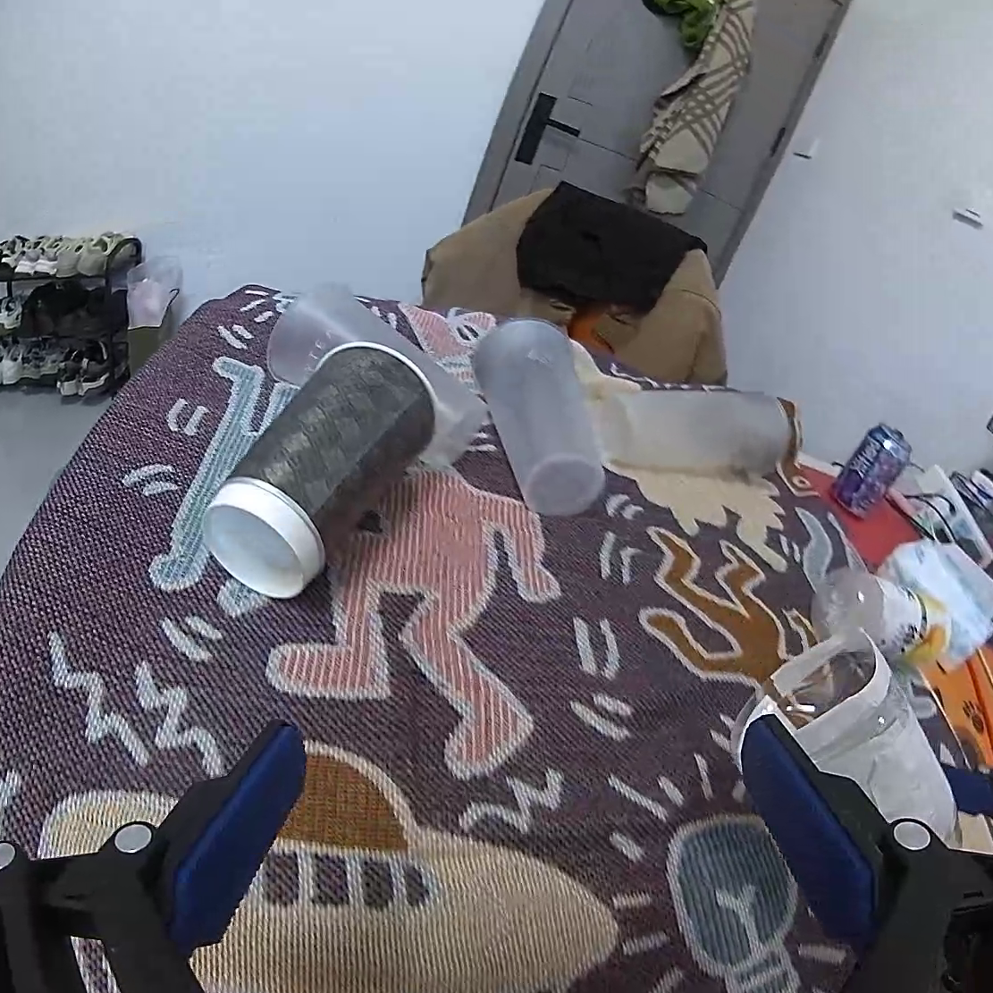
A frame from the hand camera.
Compared with 30 mm, is the frosted cup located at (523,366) narrower? True or false? false
Relative to the frosted cup, is the patterned cloth located at (523,921) up or down in the image? down
When the frosted cup is moved over to the patterned cloth located at (523,921), does it end up farther from the camera or closer to it? closer
